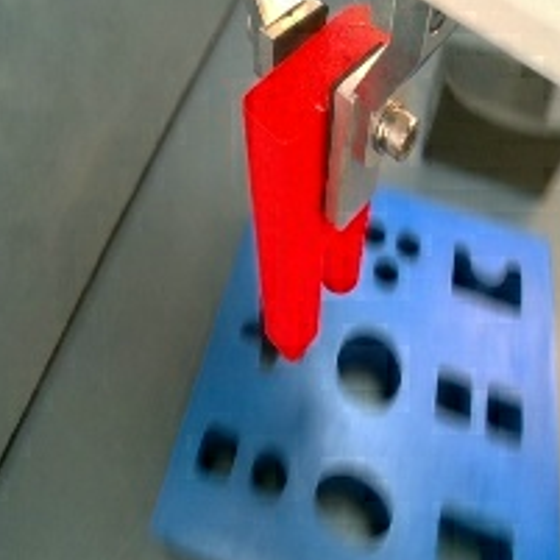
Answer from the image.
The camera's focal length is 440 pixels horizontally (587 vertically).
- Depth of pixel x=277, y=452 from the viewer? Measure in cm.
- 27.0 cm
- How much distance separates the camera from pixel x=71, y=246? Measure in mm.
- 356 mm
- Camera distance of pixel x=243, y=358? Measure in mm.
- 293 mm
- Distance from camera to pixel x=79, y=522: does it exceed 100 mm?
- yes
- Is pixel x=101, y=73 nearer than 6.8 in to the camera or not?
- no
